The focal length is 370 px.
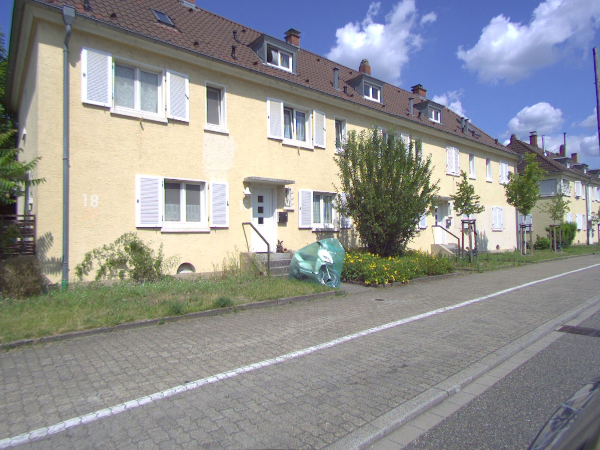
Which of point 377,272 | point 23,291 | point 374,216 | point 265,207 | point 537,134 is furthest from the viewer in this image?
point 537,134

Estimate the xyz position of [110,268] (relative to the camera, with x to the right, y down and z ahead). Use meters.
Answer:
(-4.72, 1.04, 8.97)

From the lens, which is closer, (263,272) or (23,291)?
(23,291)

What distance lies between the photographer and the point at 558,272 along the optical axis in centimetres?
1281

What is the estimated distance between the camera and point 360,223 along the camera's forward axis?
40.4 ft

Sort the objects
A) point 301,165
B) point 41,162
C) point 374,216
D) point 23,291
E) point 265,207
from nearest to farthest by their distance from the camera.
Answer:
1. point 23,291
2. point 41,162
3. point 374,216
4. point 265,207
5. point 301,165

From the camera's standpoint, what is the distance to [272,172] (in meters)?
12.4

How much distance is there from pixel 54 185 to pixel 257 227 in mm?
5921

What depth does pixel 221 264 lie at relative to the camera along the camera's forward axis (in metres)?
10.4

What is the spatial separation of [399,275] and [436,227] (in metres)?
10.1

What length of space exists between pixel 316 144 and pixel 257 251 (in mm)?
4513

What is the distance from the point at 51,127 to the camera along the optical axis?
8.20 meters

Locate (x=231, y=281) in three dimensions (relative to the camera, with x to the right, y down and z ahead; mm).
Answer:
(-1665, 1313, 8986)

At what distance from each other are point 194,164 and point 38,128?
12.6 ft

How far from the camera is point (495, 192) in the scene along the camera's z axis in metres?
23.9

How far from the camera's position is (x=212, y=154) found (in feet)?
35.9

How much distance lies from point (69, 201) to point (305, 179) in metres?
7.62

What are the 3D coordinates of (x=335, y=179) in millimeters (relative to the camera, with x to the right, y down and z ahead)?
(1324, -1678, 14404)

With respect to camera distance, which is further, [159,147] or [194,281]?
[159,147]

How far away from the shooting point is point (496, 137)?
26759 millimetres

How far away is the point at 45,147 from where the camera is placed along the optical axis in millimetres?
8113

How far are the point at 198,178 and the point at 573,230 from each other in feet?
107
